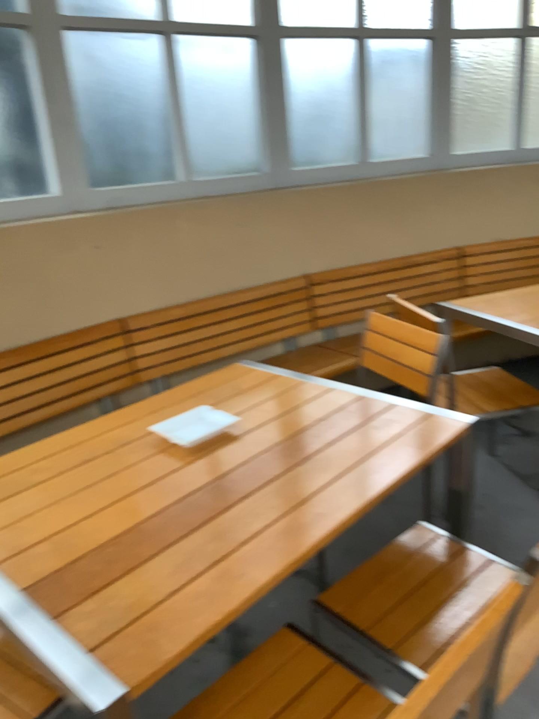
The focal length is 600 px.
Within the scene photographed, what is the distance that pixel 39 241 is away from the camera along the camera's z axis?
2.42 meters

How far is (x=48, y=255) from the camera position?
96.7 inches

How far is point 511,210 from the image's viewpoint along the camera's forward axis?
12.7 ft

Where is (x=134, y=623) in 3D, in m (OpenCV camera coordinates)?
(-0.22, 0.45, 1.00)

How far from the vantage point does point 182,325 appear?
114 inches

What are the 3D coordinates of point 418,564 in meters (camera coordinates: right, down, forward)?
(0.38, 0.54, 1.51)

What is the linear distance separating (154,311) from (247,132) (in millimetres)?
1108

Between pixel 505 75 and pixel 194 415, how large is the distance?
321 centimetres

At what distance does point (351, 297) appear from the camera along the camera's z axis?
3.49 m

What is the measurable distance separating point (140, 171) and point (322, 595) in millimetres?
2138

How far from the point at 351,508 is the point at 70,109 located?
2.15m

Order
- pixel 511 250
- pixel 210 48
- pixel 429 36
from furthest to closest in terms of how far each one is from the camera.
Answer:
1. pixel 511 250
2. pixel 429 36
3. pixel 210 48

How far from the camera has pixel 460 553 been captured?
1538mm

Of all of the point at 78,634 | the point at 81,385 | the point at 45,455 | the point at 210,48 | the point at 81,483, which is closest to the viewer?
the point at 78,634

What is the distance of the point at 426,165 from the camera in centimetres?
365

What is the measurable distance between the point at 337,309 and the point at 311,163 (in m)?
0.83

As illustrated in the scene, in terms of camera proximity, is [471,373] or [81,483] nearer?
[81,483]

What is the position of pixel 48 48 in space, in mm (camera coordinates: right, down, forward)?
(-900, -1240, 2457)

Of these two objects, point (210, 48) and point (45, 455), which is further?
point (210, 48)

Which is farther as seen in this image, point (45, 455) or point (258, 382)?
point (258, 382)

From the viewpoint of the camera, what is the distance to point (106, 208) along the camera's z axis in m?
2.69

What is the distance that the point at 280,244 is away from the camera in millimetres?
3252

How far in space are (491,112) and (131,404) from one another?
3.09 meters
